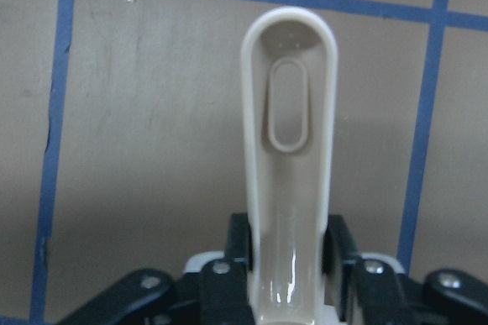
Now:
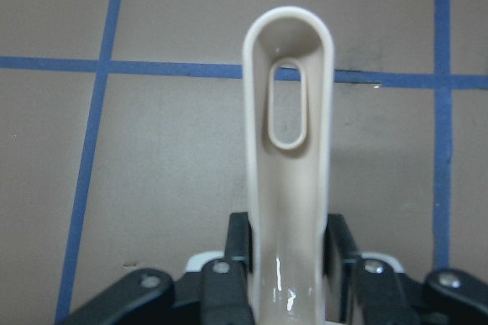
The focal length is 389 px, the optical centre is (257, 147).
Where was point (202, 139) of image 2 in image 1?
out of view
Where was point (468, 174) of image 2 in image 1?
[82, 62]
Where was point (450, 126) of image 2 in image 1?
[71, 16]
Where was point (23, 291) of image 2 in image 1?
out of view
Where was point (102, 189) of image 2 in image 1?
out of view
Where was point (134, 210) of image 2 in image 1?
out of view
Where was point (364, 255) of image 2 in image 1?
on the gripper
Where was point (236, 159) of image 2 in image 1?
out of view
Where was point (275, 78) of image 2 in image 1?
out of view
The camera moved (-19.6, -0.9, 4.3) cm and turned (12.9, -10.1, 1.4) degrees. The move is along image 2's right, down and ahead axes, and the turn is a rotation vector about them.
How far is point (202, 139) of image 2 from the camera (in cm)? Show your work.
In image 1: out of view, so can't triangulate
Estimated depth ≈ 27.1 cm
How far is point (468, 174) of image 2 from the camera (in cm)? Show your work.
In image 1: (82, 62)
Lens distortion: small
Without the rotation = (82, 62) rotated by (-12.9, 10.1, -1.4) degrees = (161, 157)
Disparity in x = 161 - 468 = -307 px
Pixels from centre = 161 - 257 = -96 px
Depth = (focal length * move right - pixels from centre * move ahead) / disparity = (389 * (-19.6) - (-96) * 4.3) / (-307) = (-7624.4 - (-412.8)) / (-307) = -7211.6 / (-307) = 23.5 cm
